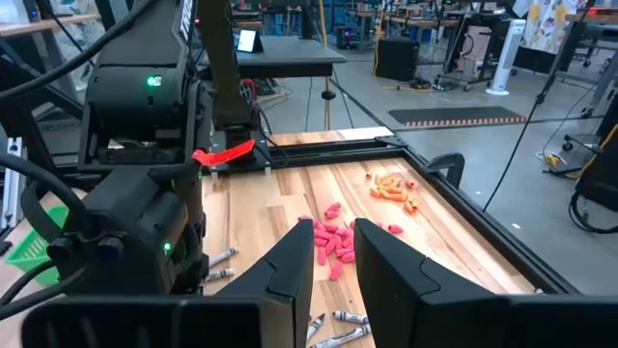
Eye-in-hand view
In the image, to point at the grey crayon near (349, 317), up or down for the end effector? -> down
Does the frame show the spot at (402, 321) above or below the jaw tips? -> below
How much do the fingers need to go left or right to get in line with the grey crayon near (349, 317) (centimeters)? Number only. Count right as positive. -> +3.8
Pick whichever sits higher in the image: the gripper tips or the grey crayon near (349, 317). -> the gripper tips
